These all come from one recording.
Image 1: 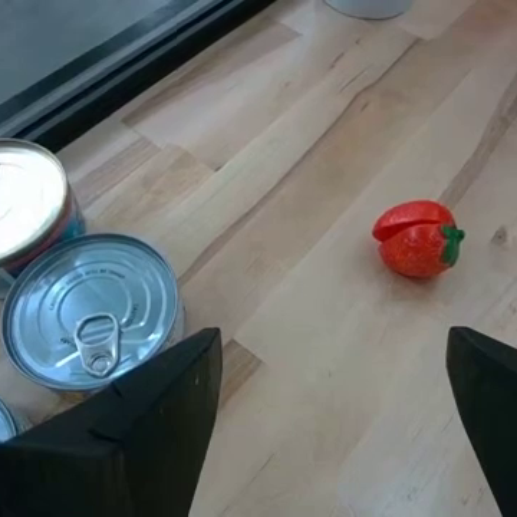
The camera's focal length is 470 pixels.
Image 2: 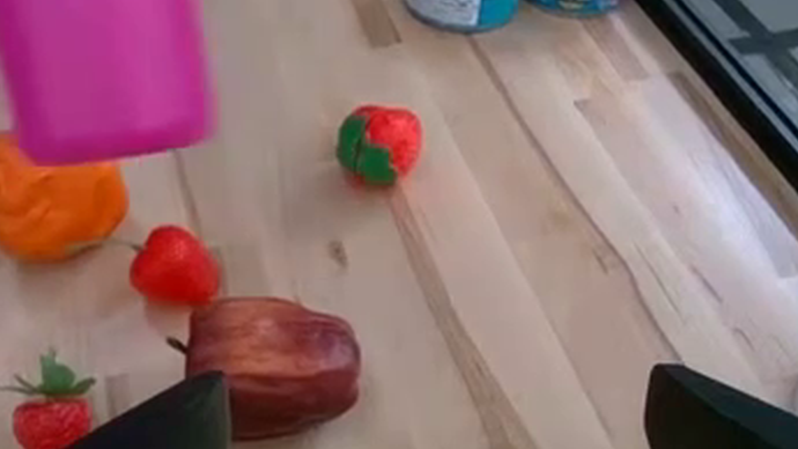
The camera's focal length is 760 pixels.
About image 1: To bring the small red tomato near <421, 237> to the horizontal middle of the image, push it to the left.
